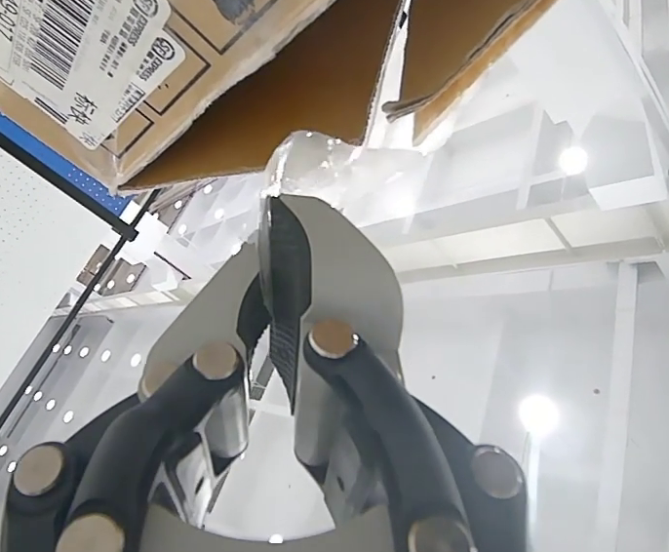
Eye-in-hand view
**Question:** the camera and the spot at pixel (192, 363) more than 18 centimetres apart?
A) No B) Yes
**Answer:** A

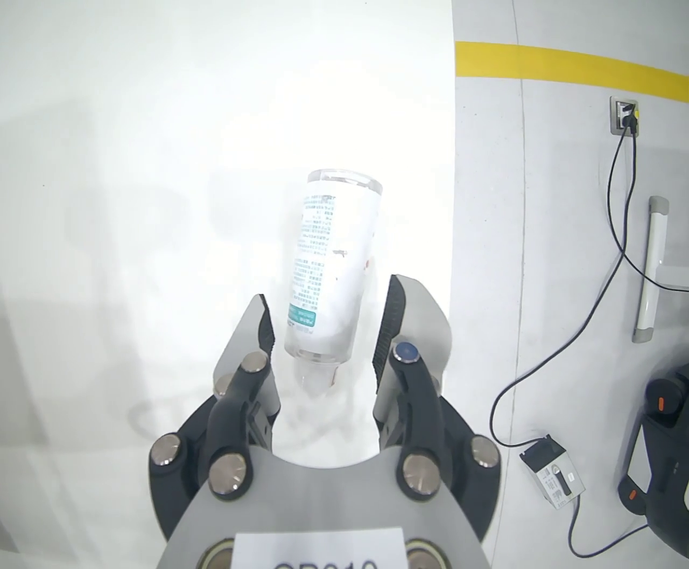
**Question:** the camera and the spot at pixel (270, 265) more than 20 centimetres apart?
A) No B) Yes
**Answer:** A

